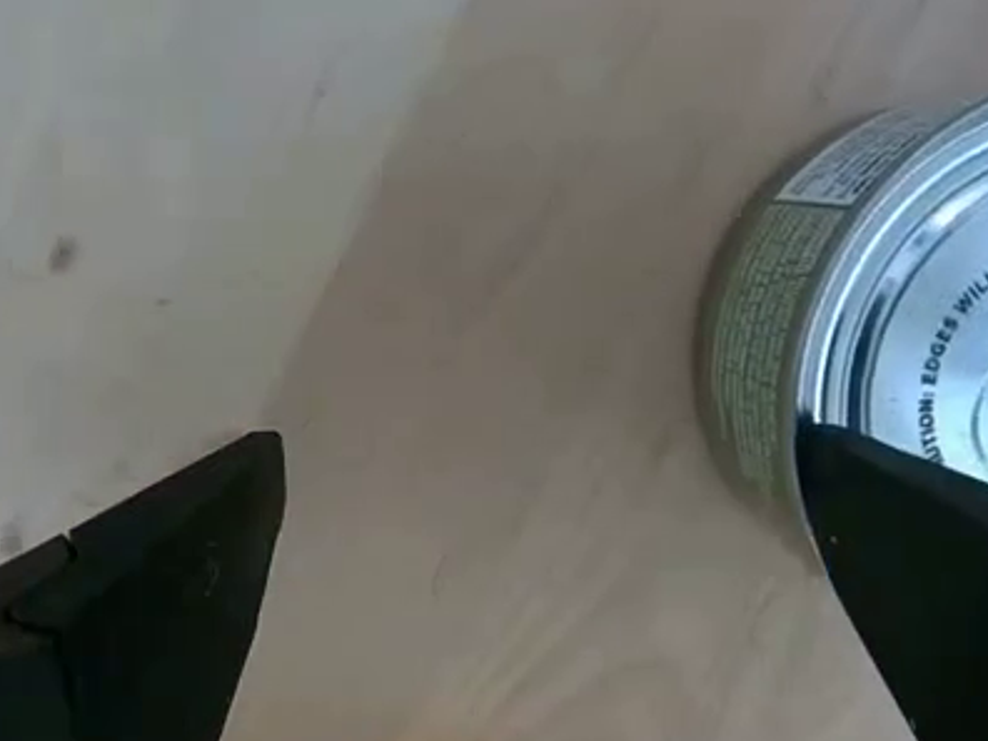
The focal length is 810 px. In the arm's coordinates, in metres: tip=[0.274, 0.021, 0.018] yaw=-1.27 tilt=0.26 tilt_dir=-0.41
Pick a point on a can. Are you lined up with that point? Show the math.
Can: at (986, 278)
Going straight down, the gripper lands at: (498, 400)
Gap right in the picture ≈ 0.062 m
Gap up in the picture ≈ 0.024 m
Picture right, in the arm's axes = (cos(yaw), sin(yaw)) = (cos(-1.27), sin(-1.27)) = (0.296, -0.955)
Picture up, in the arm's axes = (-sin(yaw), cos(yaw)) = (0.955, 0.296)
Move = gap right × picture right + gap up × picture up = 0.062 × (0.296, -0.955) + 0.024 × (0.955, 0.296) = (0.041, -0.052) m
New position = tip + move = (0.274, 0.021) + (0.041, -0.052) = (0.315, -0.031) m
Distance to move = √(0.041² + (-0.052)²) = 0.066 m
Lined up (within 0.02 m)? 0.066 ≥ 0.02, so no
